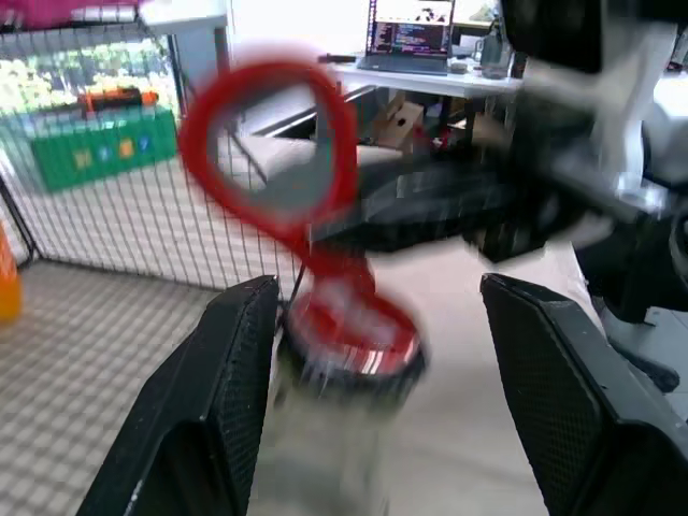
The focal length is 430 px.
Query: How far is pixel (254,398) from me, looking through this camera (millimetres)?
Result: The z-distance from the camera to pixel (254,398) is 74 mm.
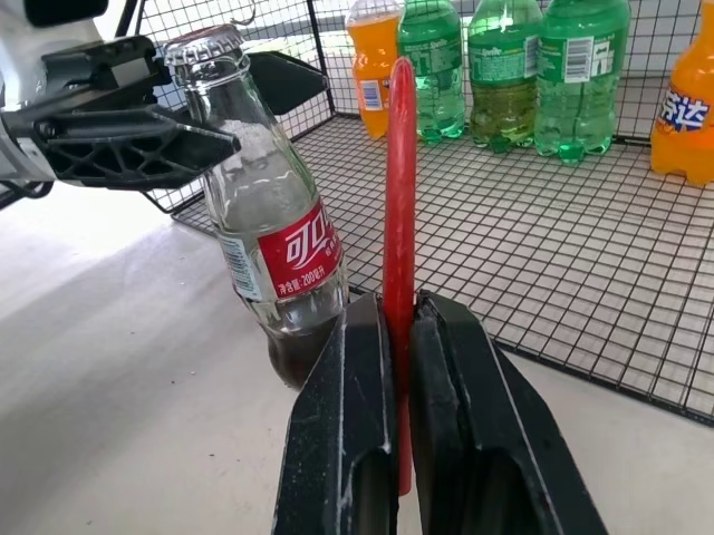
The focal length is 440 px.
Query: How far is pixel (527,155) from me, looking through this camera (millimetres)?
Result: The z-distance from the camera to pixel (527,155) is 393 mm.
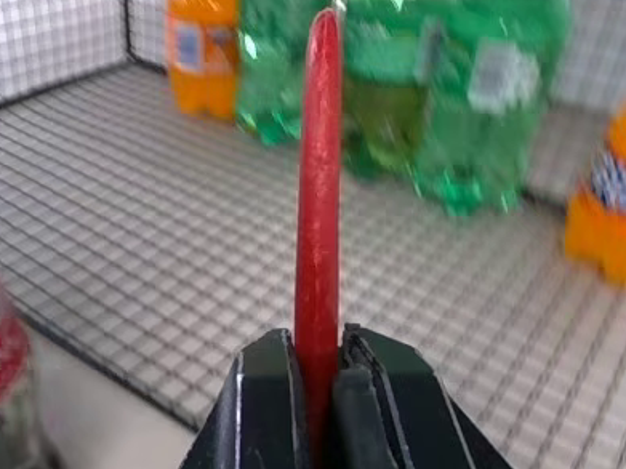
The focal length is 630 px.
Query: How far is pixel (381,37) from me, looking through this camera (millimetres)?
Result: The z-distance from the camera to pixel (381,37) is 350 mm.
